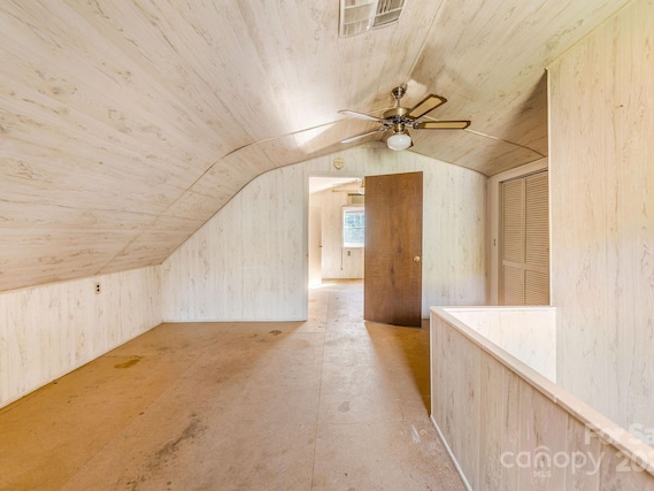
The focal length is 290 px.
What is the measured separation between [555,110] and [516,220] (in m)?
1.87

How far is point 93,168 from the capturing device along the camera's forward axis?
5.65ft

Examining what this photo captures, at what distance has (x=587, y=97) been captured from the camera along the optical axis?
5.43 feet

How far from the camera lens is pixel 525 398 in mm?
947

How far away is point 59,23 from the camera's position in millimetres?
1040

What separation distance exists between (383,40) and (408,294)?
289 cm

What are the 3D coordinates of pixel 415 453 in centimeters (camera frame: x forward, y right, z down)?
(160, 50, 117)

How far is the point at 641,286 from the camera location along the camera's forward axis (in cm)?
139

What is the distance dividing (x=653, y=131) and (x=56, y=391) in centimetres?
418

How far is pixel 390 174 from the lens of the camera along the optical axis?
3.94m

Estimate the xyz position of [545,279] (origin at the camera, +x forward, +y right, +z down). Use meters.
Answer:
(2.99, 2.34, 0.37)

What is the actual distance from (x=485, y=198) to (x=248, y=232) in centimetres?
336

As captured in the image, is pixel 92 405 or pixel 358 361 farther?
pixel 358 361

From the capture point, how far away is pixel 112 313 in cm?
315

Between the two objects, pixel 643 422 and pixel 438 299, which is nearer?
pixel 643 422

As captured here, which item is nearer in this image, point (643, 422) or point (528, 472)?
point (528, 472)

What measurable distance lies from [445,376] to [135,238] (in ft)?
9.70

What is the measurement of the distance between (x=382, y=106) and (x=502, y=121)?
1.13m

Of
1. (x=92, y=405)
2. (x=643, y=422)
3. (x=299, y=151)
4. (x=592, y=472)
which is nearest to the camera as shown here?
(x=592, y=472)

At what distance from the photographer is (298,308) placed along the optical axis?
158 inches

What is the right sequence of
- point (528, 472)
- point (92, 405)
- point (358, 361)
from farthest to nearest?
point (358, 361)
point (92, 405)
point (528, 472)

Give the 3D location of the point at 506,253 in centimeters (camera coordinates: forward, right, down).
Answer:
(368, 235, 10)

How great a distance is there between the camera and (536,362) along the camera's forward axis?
6.07 feet
